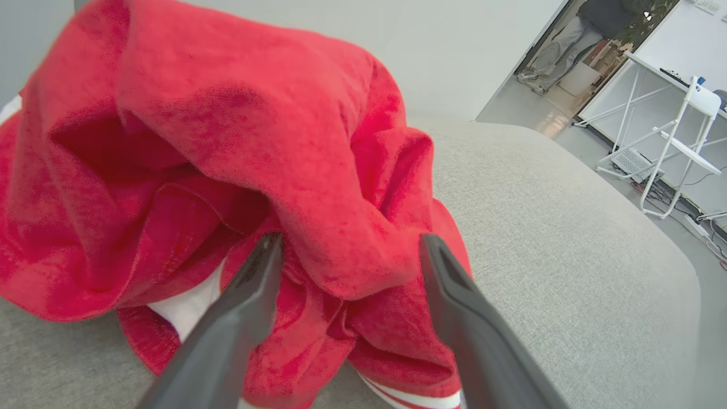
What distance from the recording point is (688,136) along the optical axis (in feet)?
8.707

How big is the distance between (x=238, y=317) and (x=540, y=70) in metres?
4.659

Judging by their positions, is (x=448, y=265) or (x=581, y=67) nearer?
(x=448, y=265)

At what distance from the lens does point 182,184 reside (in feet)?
0.368

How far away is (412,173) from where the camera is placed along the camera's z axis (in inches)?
5.19

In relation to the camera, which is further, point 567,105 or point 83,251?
point 567,105

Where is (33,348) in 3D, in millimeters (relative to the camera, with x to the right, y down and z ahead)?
(-142, 62, 131)

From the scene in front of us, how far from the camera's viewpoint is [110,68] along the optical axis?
91 mm

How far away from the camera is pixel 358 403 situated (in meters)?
0.172

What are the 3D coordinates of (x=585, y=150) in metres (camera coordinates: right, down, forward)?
(1.919, -0.462, 3.080)

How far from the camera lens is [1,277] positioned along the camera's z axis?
0.097 m

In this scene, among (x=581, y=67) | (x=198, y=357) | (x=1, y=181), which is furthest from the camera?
(x=581, y=67)

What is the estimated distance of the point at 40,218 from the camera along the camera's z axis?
0.104 m

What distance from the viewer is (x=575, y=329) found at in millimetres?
305

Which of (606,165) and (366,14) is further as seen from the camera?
(606,165)

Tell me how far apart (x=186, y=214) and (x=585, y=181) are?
0.715 m

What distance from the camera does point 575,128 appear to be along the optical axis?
357.6 centimetres

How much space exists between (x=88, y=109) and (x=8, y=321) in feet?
0.405

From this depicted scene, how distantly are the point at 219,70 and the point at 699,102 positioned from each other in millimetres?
3135

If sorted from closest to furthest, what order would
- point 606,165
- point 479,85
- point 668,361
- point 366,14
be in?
point 668,361, point 366,14, point 479,85, point 606,165

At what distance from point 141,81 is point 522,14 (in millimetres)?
1030

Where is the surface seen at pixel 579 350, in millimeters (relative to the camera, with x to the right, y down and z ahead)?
(178, 121, 287)

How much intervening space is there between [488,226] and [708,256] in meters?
2.898
